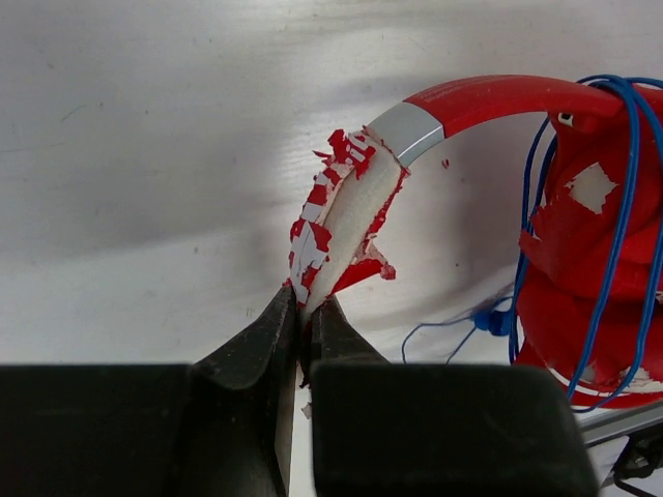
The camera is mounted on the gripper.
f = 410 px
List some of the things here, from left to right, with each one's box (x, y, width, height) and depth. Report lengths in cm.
1. blue cord: [401, 297, 112, 67], 25.7 cm
2. blue cord: [509, 75, 154, 337], 12.0 cm

